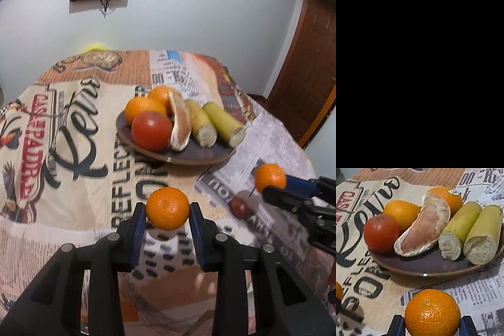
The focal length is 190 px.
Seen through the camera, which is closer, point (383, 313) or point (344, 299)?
point (383, 313)

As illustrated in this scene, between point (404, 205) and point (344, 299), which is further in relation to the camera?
point (404, 205)

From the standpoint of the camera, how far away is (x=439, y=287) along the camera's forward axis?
0.671 ft

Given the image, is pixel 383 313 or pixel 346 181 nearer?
pixel 383 313

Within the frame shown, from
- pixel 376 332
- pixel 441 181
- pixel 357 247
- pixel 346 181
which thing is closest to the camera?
pixel 376 332

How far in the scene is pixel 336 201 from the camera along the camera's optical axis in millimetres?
435

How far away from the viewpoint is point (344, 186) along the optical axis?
471 mm

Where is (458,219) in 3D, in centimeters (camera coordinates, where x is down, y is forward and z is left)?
(-4.2, 23.5, -4.8)

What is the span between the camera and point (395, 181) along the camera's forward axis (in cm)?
42.4

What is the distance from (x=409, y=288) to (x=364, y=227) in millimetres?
96

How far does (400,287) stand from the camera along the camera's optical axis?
0.715 ft

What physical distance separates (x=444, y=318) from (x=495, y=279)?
4.63 inches

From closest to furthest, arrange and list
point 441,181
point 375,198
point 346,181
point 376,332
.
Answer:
1. point 376,332
2. point 375,198
3. point 441,181
4. point 346,181

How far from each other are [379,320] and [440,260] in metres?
0.10

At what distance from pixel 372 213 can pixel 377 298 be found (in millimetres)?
208

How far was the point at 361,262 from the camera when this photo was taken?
0.27 meters

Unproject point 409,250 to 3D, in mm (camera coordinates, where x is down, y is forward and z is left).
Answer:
(-2, 227, 13)

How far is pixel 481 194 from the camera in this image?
34.3 centimetres

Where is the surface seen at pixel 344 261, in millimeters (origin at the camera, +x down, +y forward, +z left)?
(12, 283, 121)

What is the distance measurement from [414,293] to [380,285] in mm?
49

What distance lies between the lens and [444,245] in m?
0.22

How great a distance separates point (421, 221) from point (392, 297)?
0.333 ft

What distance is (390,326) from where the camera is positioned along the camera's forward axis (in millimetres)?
101
